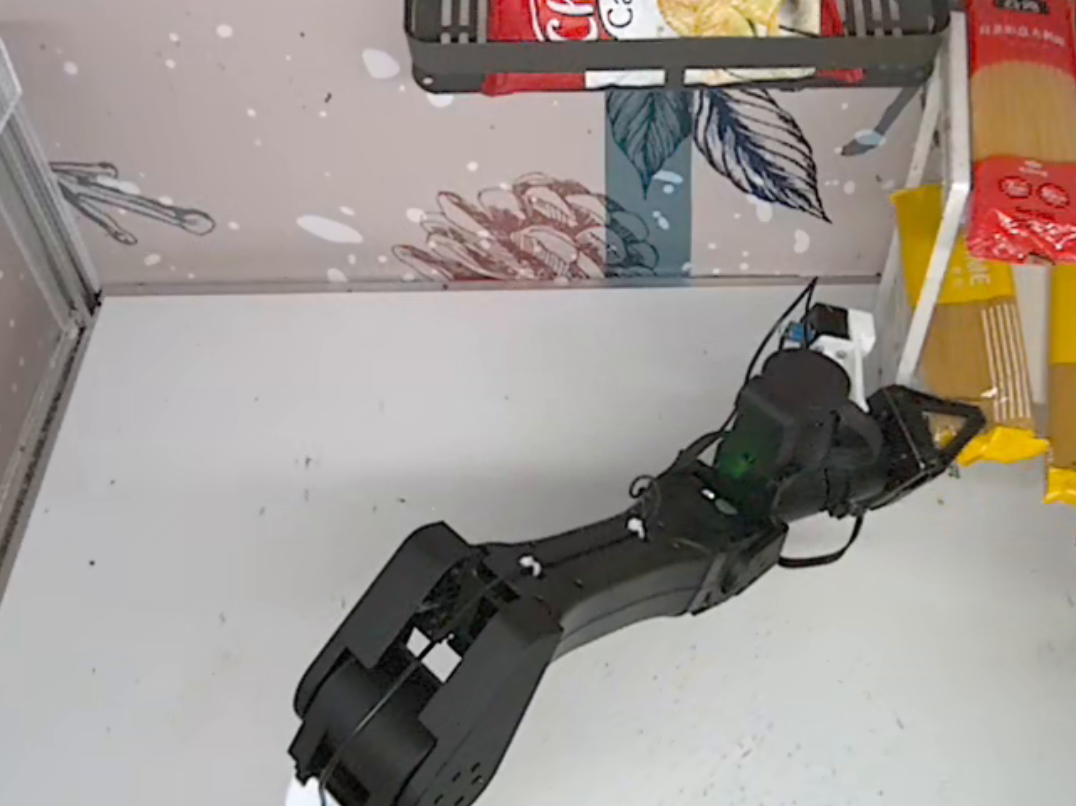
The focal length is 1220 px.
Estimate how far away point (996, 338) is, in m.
0.93
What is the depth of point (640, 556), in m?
0.68
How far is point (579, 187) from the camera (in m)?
1.20
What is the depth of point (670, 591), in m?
0.71
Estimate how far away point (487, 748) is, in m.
0.57
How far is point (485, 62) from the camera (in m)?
0.93
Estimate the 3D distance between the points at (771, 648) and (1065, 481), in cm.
26.6
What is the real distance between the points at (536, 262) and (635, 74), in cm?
37.8
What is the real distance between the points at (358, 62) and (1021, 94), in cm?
56.8
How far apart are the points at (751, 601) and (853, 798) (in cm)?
22.0
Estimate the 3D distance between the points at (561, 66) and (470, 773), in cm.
53.4
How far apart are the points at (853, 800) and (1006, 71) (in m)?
0.54
